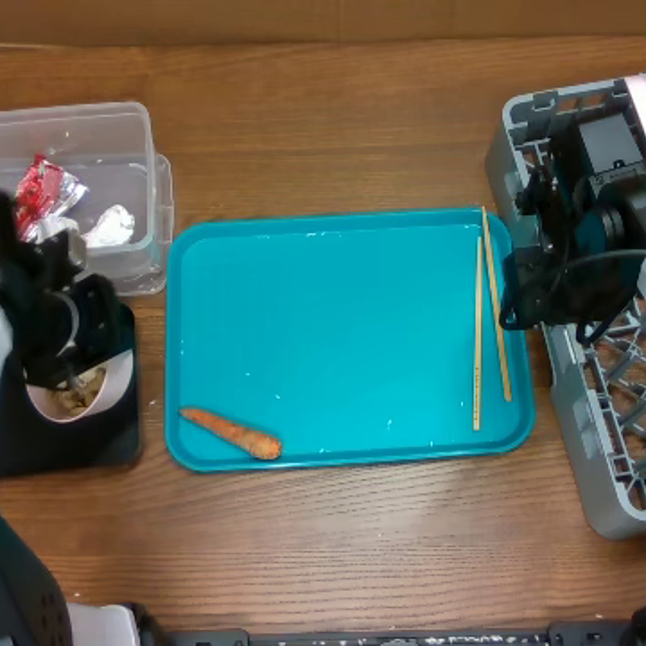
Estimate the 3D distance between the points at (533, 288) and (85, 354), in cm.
39.4
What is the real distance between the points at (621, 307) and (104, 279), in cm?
45.5
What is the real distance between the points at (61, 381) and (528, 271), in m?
0.429
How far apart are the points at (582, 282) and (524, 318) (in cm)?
6.2
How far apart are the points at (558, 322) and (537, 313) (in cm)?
2.6
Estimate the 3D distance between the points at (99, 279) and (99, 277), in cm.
0.2
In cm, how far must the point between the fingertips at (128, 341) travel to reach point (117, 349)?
7.8
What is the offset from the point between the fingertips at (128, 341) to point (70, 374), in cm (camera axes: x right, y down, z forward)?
-3.0, 2.7, -8.2
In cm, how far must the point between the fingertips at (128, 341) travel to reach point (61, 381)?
9.2
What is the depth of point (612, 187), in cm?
53.9
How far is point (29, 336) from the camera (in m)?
0.657
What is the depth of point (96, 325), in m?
0.722
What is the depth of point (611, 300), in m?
0.705
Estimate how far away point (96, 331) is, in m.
0.721
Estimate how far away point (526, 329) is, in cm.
71.2
